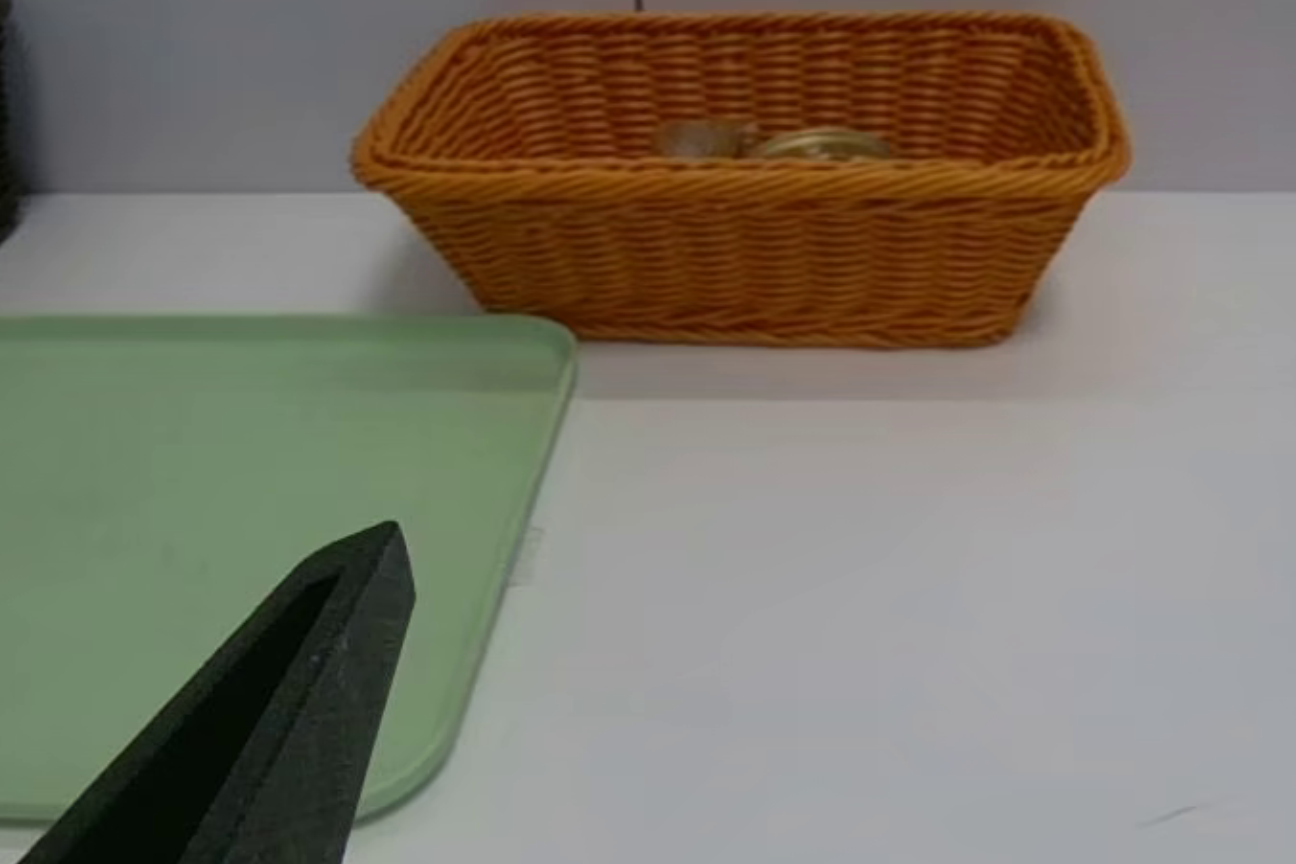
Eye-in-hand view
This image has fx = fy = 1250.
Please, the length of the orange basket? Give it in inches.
10.6 inches

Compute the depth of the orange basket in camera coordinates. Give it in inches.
18.5 inches

